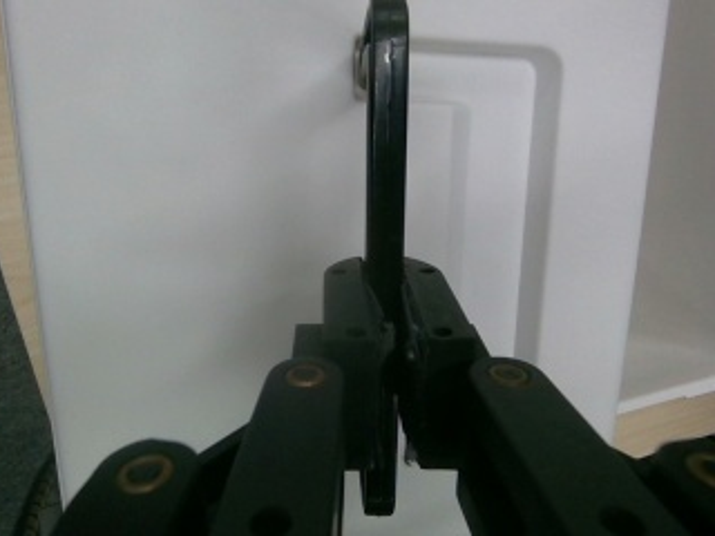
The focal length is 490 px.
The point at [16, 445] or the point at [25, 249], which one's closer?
the point at [25, 249]
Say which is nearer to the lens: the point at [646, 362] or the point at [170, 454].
the point at [170, 454]
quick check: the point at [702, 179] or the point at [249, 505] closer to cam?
the point at [249, 505]
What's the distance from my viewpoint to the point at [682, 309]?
28.9 cm
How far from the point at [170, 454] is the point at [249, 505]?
1.5 cm
